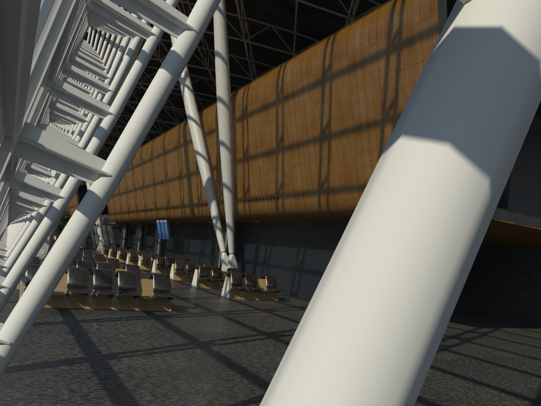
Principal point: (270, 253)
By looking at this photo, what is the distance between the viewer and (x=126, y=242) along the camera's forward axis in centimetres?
4488

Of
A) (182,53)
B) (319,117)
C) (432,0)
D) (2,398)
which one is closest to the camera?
(182,53)

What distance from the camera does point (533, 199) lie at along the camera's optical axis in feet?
65.6

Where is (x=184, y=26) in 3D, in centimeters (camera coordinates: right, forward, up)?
(-57, 306, 150)

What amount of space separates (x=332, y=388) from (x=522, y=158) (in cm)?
2346

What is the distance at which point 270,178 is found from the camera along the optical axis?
17.3 meters

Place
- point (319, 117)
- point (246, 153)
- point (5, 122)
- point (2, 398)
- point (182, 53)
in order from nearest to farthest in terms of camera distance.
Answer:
point (5, 122) → point (182, 53) → point (2, 398) → point (319, 117) → point (246, 153)

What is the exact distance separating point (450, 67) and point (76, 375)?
18.8 feet

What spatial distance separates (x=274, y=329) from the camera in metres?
10.2

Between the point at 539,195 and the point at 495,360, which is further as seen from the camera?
the point at 539,195

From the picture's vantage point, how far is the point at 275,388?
451 mm

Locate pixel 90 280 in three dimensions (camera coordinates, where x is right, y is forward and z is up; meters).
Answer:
(-4.07, 10.50, -0.60)

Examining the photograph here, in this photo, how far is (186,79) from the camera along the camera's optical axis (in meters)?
21.6

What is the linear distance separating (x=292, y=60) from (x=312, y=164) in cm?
356

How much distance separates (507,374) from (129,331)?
6.70 metres

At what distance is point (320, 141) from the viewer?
1433 centimetres

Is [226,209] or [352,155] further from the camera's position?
[226,209]

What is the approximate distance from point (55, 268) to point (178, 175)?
2409cm

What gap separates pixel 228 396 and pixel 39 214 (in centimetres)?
457

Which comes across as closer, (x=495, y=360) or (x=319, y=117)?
(x=495, y=360)

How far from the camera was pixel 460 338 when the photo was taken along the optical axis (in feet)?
39.3

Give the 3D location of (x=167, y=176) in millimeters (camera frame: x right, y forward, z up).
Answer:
(-6141, 27834, 4616)

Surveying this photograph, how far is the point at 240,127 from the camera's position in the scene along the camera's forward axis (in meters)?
18.8
